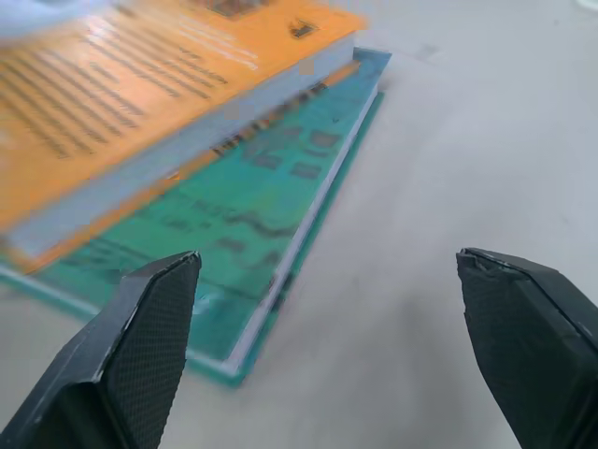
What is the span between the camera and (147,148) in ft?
0.476

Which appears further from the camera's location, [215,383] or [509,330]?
[215,383]

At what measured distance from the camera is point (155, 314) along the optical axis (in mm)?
71

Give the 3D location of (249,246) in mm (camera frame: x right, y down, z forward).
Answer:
(-17, 8, 138)

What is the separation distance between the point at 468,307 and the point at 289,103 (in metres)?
0.146

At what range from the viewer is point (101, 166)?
0.136 metres

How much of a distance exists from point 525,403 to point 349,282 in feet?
0.276

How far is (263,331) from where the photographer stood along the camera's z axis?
139 millimetres

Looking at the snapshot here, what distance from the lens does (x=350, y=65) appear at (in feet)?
0.743

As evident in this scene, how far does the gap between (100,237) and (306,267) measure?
8.5 centimetres

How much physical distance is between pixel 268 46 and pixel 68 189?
0.126m

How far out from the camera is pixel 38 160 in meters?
0.139

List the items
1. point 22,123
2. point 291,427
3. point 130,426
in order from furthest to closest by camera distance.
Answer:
point 22,123 > point 291,427 > point 130,426

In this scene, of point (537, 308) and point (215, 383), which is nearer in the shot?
point (537, 308)

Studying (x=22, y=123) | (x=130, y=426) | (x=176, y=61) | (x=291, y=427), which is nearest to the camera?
(x=130, y=426)

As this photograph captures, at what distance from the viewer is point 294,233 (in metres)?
0.141

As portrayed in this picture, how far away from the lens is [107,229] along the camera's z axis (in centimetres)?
14.8

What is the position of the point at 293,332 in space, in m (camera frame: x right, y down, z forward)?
(0.000, 0.040, 0.138)

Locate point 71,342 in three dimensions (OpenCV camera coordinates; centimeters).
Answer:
(-3.8, 2.0, 6.1)

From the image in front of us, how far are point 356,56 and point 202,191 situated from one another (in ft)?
0.460

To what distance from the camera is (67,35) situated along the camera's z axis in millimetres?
202

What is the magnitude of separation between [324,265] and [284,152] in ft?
0.190

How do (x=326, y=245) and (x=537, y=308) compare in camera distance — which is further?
(x=326, y=245)
